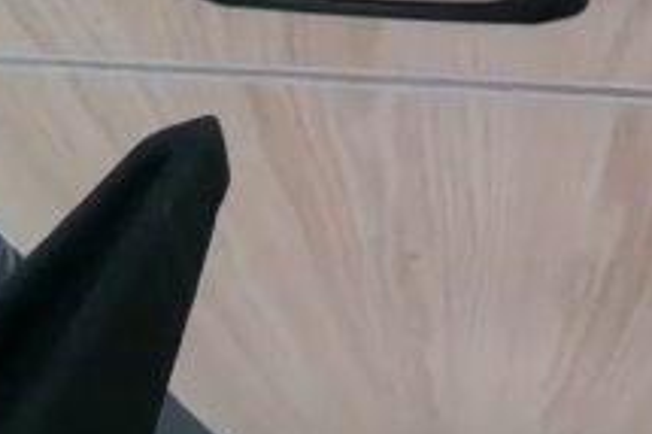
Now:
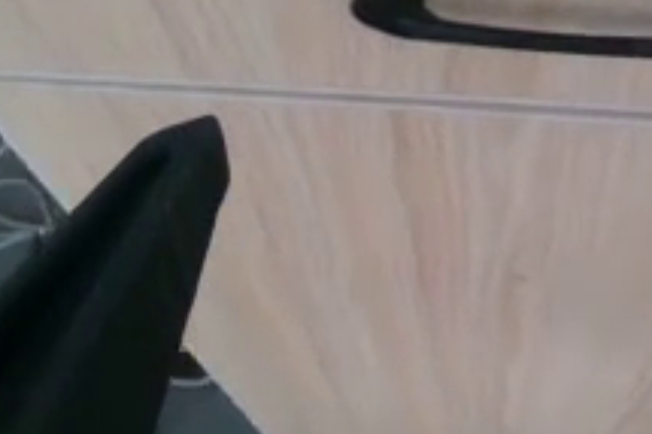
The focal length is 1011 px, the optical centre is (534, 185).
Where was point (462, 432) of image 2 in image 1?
[397, 418]
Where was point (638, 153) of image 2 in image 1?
[495, 124]
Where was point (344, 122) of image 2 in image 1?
[201, 96]
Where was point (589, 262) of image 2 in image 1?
[476, 238]
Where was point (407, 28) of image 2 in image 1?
out of view
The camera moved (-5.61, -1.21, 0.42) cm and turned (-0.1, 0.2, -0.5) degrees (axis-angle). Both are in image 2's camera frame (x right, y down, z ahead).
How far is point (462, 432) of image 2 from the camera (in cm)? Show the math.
Match in image 1: (397, 418)
Lens distortion: small
Without the rotation = (397, 418) rotated by (0.1, -0.2, 0.5) degrees = (391, 415)
Parallax in x = 391 − 462 = -71 px
Pixels from centre = 391 − 534 = -143 px
Depth = (focal length × move right − pixels from centre × move ahead) / parallax = (1011 × (-5.61) − (-143) × 0.42) / (-71) = (-5671.71 − (-60.06)) / (-71) = -5611.65 / (-71) = 79.0 cm
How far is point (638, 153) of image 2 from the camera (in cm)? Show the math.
Match in image 1: (495, 124)
Lens distortion: small
Without the rotation = (495, 124) rotated by (0.1, -0.2, 0.5) degrees = (492, 122)
Parallax in x = 492 − 638 = -146 px
Pixels from centre = 492 − 534 = -42 px
Depth = (focal length × move right − pixels from centre × move ahead) / parallax = (1011 × (-5.61) − (-42) × 0.42) / (-146) = (-5671.71 − (-17.64)) / (-146) = -5654.07 / (-146) = 38.7 cm
